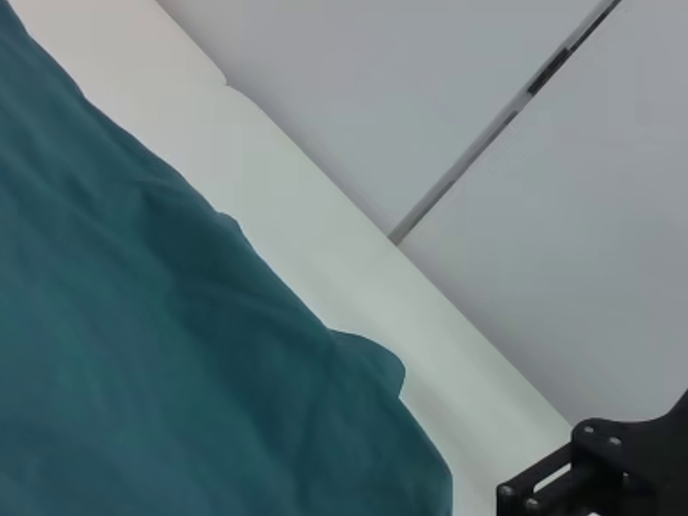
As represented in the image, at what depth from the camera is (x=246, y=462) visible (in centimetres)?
42.9

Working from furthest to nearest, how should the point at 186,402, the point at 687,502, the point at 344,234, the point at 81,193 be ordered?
the point at 344,234
the point at 81,193
the point at 186,402
the point at 687,502

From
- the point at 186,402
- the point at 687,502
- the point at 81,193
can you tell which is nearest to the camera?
the point at 687,502

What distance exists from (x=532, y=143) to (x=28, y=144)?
16.91 inches

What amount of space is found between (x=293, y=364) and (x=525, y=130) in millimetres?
405

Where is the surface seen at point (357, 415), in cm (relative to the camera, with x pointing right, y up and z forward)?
(0.6, -7.1, 48.1)

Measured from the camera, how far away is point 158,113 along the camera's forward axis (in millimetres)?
708

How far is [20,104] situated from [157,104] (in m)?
0.177

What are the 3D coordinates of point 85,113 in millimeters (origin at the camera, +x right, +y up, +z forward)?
(-142, 79, 596)

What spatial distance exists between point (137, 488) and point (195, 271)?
171 mm

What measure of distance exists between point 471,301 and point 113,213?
15.89 inches

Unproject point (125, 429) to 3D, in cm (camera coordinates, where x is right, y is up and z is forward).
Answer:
(-8.0, -6.3, 39.1)

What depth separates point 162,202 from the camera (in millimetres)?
556

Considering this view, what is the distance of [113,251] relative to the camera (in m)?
0.494

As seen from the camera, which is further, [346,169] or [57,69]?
[346,169]

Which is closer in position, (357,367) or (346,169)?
(357,367)

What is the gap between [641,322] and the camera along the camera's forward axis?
81.4 cm

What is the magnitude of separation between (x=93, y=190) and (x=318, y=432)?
6.66 inches

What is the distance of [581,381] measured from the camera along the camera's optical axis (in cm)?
83.5

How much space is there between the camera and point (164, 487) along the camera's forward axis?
0.378 m

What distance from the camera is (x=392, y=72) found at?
864 mm

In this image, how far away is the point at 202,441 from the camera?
420mm

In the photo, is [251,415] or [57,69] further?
[57,69]
